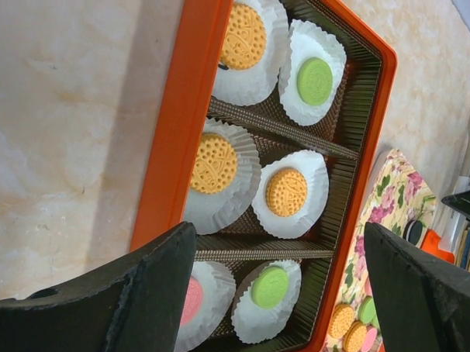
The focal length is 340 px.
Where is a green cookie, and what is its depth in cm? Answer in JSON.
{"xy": [312, 79], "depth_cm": 32.4}
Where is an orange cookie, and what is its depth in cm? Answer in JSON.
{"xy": [344, 313], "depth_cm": 45.4}
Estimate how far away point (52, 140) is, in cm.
20.3
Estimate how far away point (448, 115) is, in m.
0.583
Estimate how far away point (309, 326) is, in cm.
35.8
